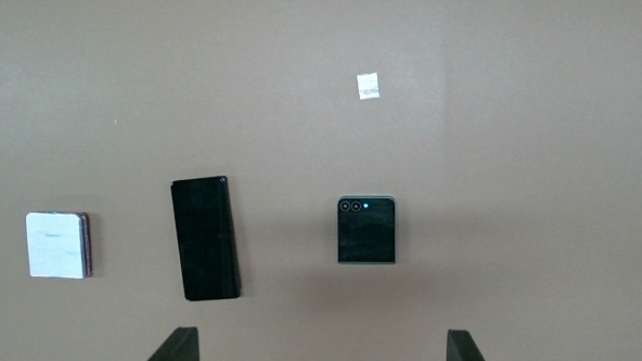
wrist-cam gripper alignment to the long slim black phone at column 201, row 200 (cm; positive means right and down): -18, -1
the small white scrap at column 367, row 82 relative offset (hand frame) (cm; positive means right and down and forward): 3, -15, 36
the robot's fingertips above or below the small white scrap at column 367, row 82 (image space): below
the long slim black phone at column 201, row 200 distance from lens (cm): 53
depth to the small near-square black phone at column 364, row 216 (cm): 52
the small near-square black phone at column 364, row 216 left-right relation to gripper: right
